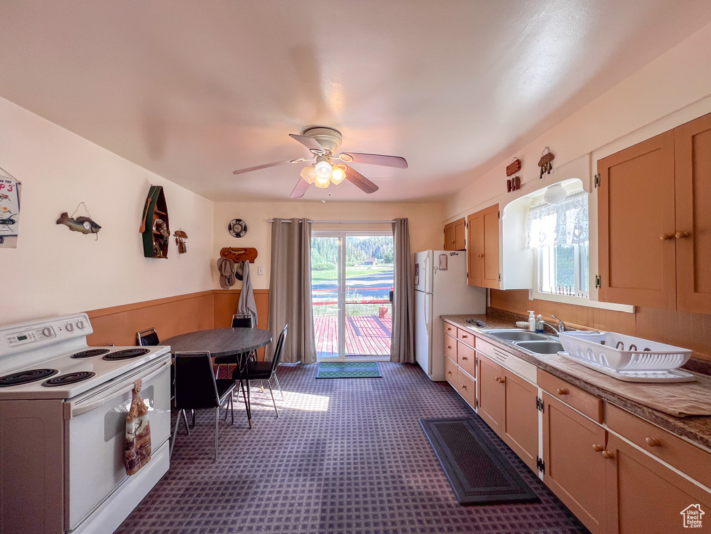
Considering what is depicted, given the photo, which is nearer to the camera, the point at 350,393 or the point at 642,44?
the point at 642,44

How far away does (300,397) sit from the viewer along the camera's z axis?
3475 millimetres

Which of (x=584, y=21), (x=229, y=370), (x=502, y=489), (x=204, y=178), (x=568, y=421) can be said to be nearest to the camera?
(x=584, y=21)

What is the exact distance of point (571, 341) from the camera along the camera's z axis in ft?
6.11

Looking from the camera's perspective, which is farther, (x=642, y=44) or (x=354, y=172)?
(x=354, y=172)

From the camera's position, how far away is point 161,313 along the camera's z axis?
3275 mm

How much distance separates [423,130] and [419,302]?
271cm

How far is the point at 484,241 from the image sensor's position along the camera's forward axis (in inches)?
132

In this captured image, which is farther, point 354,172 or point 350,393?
point 350,393

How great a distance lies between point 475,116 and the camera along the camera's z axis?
2027mm

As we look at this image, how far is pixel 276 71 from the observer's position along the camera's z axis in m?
1.54

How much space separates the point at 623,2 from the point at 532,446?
2.39 m

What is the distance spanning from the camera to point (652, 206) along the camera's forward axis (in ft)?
4.95

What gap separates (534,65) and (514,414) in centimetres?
226

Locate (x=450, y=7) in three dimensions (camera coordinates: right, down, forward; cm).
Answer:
(37, -102, 118)

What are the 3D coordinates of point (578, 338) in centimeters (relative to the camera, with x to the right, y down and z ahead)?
(134, 43, 180)

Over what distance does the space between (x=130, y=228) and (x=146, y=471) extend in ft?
6.71

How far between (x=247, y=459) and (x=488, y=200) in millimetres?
3341

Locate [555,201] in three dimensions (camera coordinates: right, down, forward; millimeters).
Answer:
(1504, -489, 2260)

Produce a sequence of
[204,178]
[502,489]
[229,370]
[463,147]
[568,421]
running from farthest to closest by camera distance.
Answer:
[229,370] → [204,178] → [463,147] → [502,489] → [568,421]

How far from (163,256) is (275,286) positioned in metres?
1.63

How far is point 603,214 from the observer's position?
178 centimetres

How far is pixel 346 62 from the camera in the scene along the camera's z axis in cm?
148
